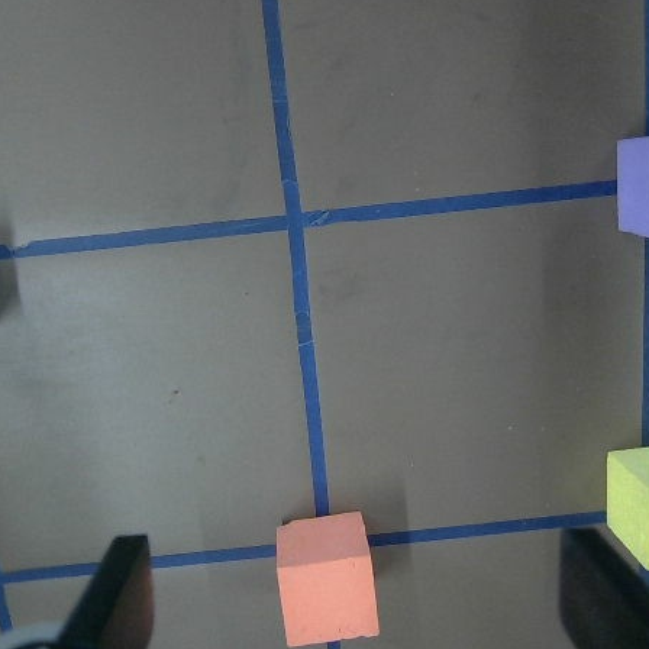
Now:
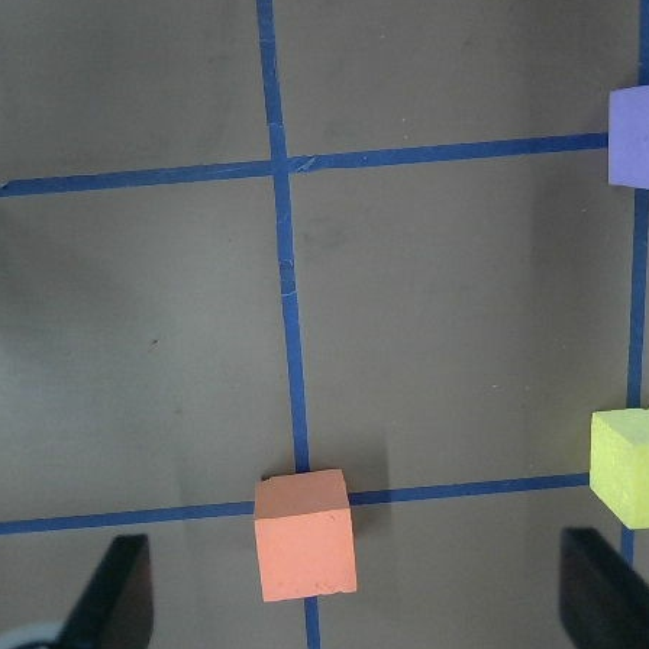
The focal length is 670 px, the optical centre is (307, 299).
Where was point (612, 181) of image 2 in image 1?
[622, 228]
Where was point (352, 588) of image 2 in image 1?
[374, 632]
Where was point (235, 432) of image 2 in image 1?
[255, 478]
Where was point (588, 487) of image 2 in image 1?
[605, 525]
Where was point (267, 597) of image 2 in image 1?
[291, 642]
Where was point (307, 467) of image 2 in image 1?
[327, 510]
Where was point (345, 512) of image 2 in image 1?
[365, 554]
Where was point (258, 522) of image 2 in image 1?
[280, 565]
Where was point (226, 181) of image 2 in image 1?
[243, 237]
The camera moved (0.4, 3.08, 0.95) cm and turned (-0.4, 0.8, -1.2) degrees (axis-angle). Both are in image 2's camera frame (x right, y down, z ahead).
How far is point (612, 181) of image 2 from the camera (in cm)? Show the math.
Same point in image 1: (622, 228)
Lens distortion: small
Without the rotation = (622, 228) rotated by (0.4, -0.8, 1.2) degrees = (612, 230)
Parallax in y = 230 - 181 = 49 px
Pixels from centre = 230 - 299 = -69 px
Depth = (focal length × move down - pixels from centre × move ahead) / parallax = (670 × 3.08 - (-69) × 0.95) / 49 = (2063.6 - (-65.55)) / 49 = 2129.15 / 49 = 43.5 cm
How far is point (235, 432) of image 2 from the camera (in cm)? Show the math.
Same point in image 1: (255, 478)
Lens distortion: small
Without the rotation = (255, 478) rotated by (0.4, -0.8, 1.2) degrees = (242, 472)
Parallax in y = 472 - 432 = 40 px
Pixels from centre = 472 - 299 = 173 px
Depth = (focal length × move down - pixels from centre × move ahead) / parallax = (670 × 3.08 - 173 × 0.95) / 40 = (2063.6 - 164.35) / 40 = 1899.25 / 40 = 47.5 cm
